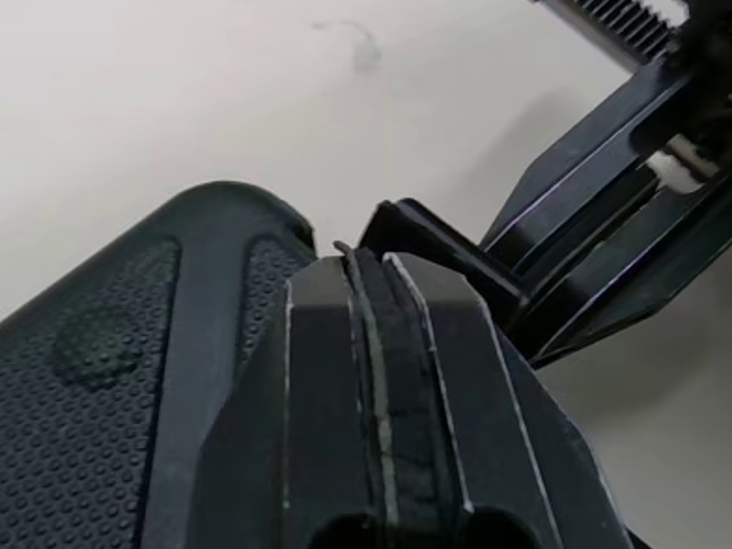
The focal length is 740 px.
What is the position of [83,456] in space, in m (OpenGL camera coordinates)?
(-0.033, -0.021, -0.085)

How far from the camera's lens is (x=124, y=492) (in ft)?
0.267

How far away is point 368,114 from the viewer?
0.591 ft

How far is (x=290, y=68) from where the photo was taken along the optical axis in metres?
0.190

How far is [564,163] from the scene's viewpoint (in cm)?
13.0

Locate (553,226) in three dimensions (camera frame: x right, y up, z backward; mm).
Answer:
(30, 8, -120)

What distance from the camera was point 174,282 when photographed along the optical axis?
0.319 ft

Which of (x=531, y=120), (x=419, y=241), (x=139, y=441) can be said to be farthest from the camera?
(x=531, y=120)

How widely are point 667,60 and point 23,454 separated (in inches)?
4.82

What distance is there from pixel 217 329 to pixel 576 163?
0.071 meters

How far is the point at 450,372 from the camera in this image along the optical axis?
0.213 feet

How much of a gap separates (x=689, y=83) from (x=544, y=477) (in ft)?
0.318

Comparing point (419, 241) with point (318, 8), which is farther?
point (318, 8)

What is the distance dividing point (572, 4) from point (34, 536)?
146 mm

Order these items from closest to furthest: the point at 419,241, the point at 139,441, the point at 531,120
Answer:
the point at 139,441 → the point at 419,241 → the point at 531,120

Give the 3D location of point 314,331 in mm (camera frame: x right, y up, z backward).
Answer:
(-5, -5, -69)

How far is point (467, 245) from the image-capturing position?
113mm

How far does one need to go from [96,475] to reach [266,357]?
0.095 ft

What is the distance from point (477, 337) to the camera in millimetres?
69

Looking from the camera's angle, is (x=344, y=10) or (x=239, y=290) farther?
(x=344, y=10)

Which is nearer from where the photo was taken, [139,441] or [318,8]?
[139,441]

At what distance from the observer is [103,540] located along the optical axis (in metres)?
0.079
